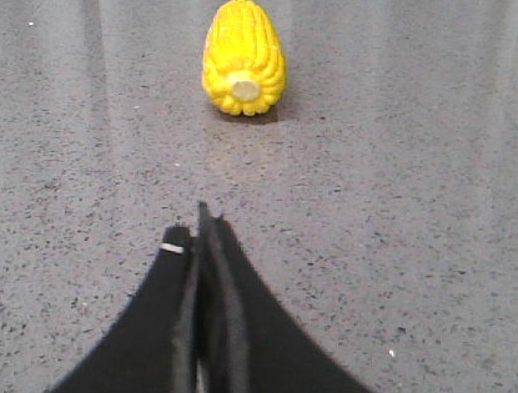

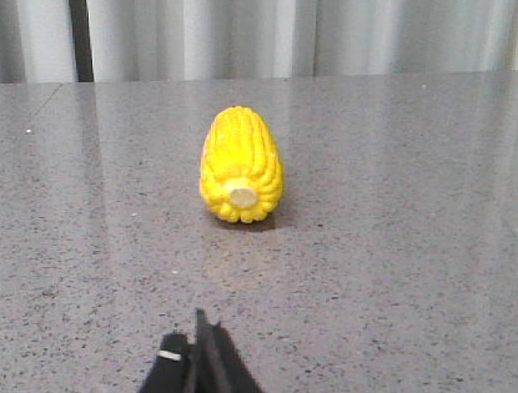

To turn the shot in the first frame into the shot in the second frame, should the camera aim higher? yes
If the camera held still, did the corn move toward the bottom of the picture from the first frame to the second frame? yes
